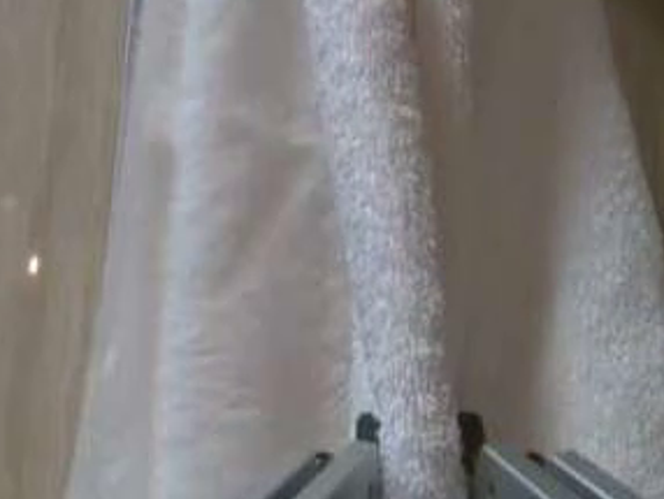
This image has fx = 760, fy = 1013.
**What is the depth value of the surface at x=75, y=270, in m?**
0.909

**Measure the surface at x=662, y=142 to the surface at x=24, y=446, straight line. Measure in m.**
0.920

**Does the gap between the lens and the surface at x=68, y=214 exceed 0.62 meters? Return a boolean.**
true

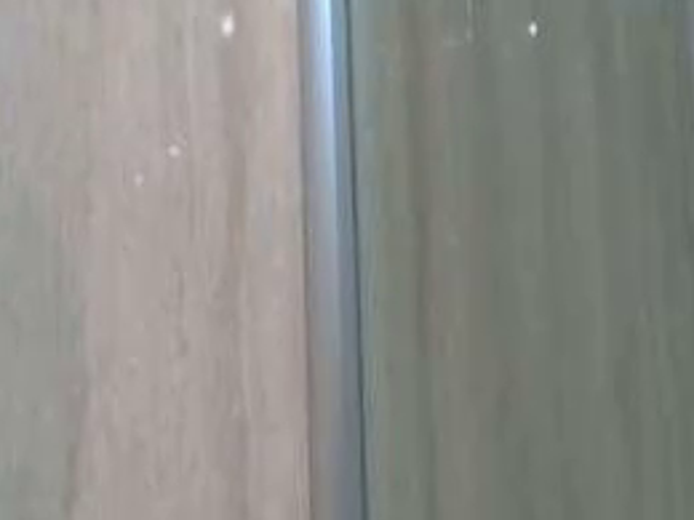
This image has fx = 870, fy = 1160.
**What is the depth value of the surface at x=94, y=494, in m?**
0.630

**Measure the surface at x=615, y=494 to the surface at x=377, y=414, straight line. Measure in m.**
0.462

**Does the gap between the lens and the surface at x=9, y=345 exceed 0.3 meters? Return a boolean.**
true

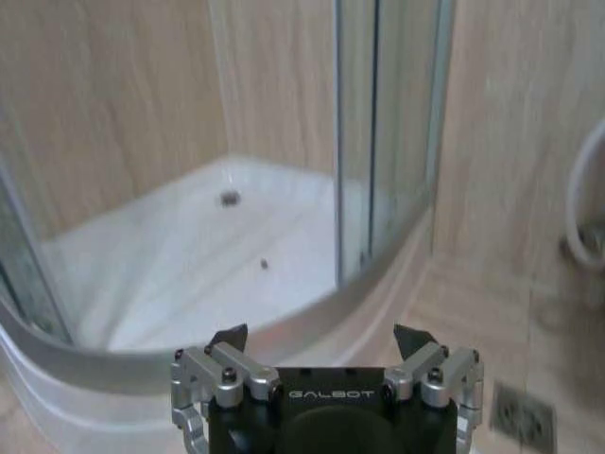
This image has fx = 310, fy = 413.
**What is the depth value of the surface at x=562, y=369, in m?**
0.678

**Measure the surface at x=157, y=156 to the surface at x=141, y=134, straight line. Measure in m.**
0.079

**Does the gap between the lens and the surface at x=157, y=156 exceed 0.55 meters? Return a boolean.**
true

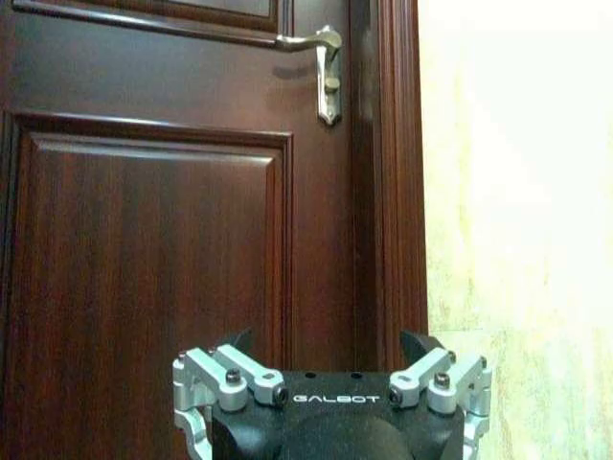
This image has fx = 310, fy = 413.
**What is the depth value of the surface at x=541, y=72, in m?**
0.573

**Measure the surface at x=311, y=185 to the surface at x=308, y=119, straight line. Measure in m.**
0.091

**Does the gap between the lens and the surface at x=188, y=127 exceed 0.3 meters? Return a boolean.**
true

